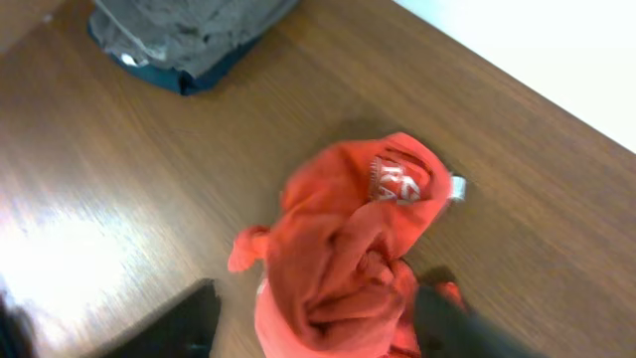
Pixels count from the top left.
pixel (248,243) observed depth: 15.0 inches.
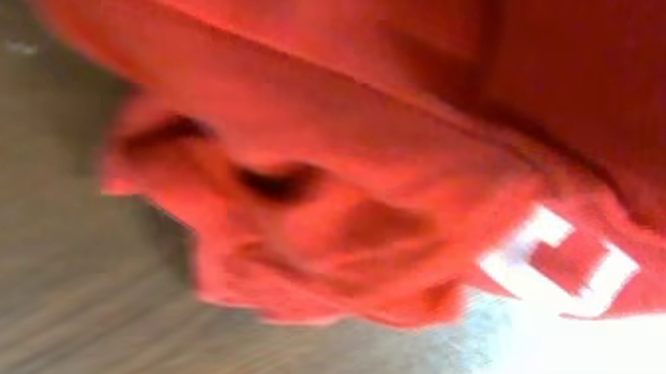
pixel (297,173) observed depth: 5.5 inches.
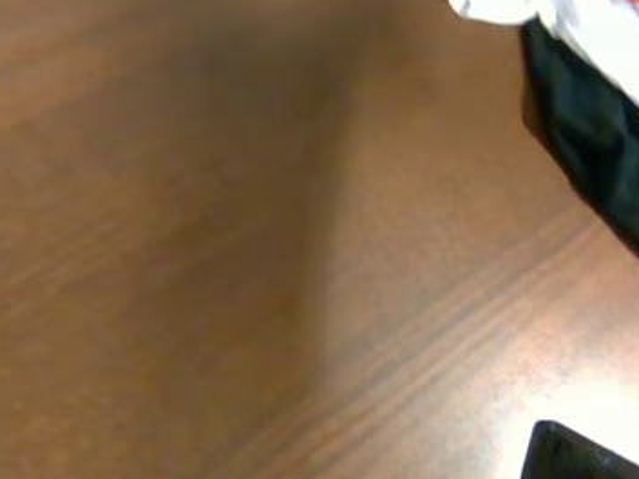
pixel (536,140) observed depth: 18.6 inches.
